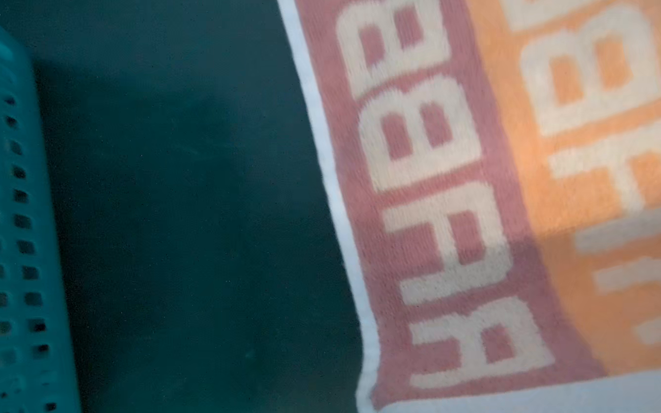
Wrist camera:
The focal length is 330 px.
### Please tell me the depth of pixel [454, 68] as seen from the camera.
11.7 cm

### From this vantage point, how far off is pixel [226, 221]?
15.9 cm

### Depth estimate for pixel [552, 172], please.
10.3 cm

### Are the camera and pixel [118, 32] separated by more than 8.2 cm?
Yep

